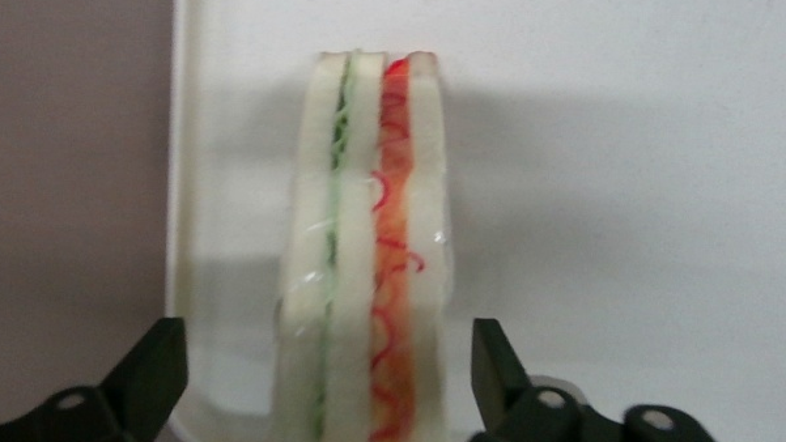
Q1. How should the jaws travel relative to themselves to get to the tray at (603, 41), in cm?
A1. 10.8 cm right, 9.5 cm up and 6.0 cm forward

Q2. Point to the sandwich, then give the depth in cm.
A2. (369, 264), 14.9 cm

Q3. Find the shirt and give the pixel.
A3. Can't see any shirt

